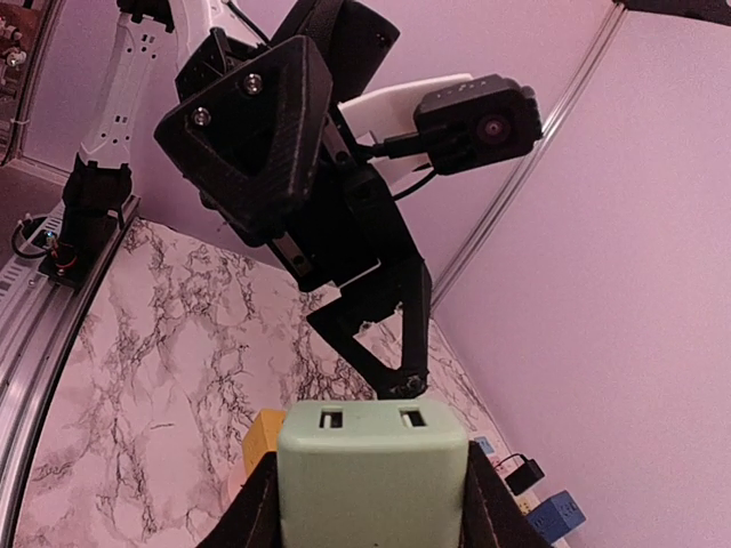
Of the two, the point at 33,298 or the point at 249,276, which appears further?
the point at 249,276

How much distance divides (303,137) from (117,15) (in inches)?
27.76

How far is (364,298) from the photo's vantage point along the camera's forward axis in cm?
19.6

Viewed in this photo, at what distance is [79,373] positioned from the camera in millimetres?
343

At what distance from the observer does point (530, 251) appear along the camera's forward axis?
0.797 metres

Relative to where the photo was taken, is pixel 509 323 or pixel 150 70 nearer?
pixel 150 70

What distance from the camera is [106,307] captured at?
44.2 centimetres

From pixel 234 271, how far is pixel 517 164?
2.276 ft

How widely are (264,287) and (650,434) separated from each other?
0.694 metres

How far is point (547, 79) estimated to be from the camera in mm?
771

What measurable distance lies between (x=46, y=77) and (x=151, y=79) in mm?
220

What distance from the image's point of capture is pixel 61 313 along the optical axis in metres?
0.386

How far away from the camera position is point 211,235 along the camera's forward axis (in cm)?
77.5

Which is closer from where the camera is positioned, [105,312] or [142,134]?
[105,312]

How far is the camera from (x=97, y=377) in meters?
0.355

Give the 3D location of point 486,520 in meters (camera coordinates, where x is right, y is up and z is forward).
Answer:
(0.025, -0.048, 0.063)

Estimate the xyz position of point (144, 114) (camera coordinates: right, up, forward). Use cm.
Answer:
(-38.5, 28.5, 60.9)
